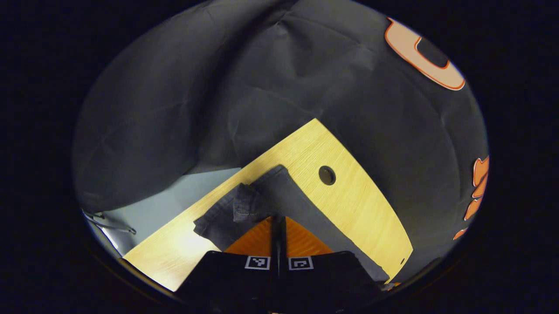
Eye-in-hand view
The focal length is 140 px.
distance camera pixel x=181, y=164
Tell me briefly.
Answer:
The range from the camera to pixel x=181, y=164 is 70.6 cm.
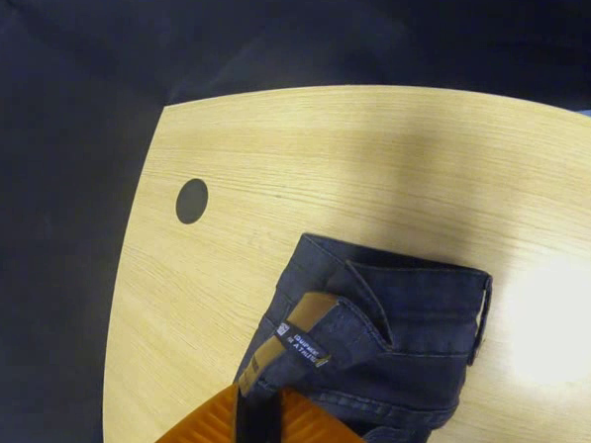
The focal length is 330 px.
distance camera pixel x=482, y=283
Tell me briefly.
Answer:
The range from the camera to pixel x=482, y=283 is 18.1 cm.
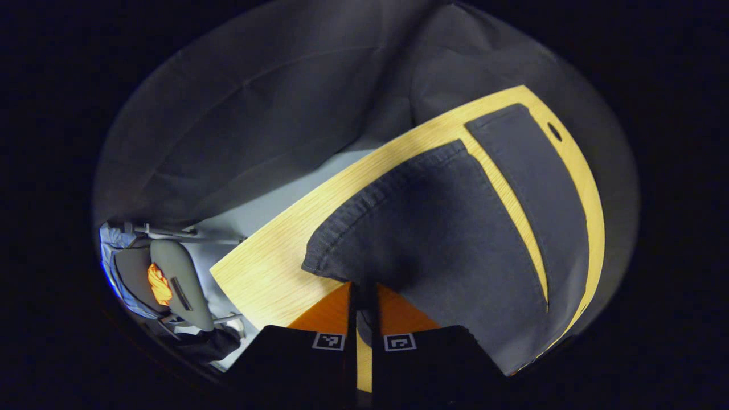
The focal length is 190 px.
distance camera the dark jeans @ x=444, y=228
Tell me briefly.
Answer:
The range from the camera to the dark jeans @ x=444, y=228 is 16.1 cm.
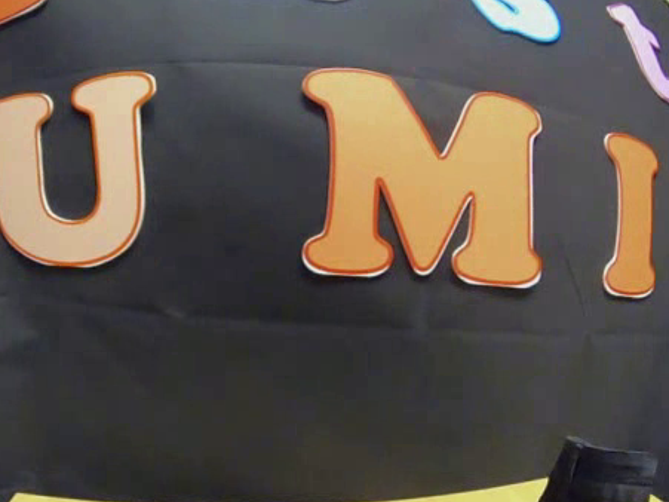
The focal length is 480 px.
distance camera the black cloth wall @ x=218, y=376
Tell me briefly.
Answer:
The range from the camera to the black cloth wall @ x=218, y=376 is 66.1 cm.
